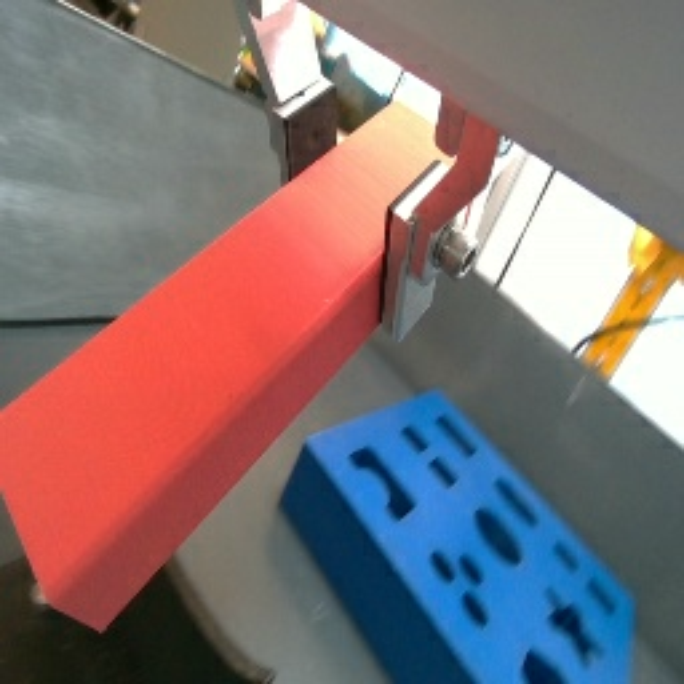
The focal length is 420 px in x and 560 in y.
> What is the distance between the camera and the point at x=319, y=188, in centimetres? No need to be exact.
Close to 13 centimetres.
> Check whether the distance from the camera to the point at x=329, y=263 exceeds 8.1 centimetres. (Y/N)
Y
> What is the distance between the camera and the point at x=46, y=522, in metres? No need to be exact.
0.08 metres or so.
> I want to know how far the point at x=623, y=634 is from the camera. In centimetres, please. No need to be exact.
Estimated at 33 centimetres.
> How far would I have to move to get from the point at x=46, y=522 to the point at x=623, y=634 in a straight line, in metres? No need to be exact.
Just about 0.40 metres.
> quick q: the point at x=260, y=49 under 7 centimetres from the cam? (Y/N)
N
